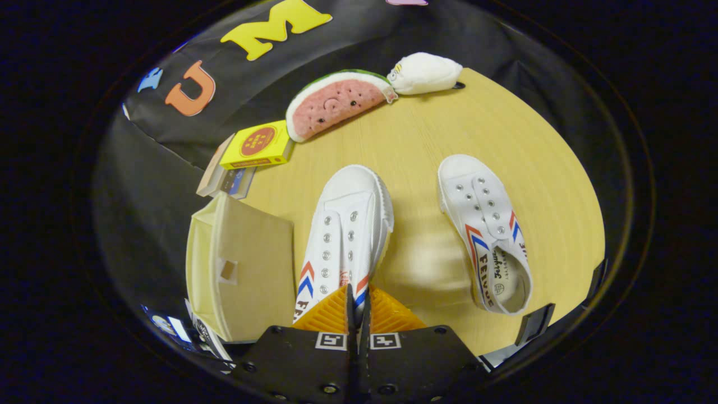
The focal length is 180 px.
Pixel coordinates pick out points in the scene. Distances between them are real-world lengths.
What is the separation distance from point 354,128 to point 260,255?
0.39 meters

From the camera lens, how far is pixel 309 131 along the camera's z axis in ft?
1.42

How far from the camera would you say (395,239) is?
0.881 feet

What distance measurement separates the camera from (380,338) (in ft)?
0.20

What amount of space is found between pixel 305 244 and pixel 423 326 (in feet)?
0.98

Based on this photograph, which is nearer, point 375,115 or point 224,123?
point 375,115

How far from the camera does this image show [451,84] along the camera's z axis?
0.995 feet

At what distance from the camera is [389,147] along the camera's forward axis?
34.5 centimetres

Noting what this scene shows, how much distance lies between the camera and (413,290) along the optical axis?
0.737ft

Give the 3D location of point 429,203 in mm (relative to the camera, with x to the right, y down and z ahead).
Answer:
(101, -3, 266)

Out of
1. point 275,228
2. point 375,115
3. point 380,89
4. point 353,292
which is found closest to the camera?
point 353,292

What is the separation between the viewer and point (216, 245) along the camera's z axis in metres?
0.18

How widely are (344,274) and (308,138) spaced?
1.572 ft

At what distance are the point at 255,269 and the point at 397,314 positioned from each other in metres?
0.24

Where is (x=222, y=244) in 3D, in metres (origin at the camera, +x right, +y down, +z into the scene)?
(-0.202, 0.064, 0.193)

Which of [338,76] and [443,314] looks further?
[338,76]

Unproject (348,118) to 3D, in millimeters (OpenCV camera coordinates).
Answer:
(-46, -283, 456)

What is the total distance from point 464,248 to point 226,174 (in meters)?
0.71

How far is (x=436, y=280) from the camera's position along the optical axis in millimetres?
217

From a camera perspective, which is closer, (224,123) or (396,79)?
(396,79)

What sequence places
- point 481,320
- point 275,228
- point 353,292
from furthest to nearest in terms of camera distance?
point 275,228 > point 481,320 > point 353,292

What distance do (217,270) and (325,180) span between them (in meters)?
0.29

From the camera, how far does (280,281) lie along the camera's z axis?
272 millimetres
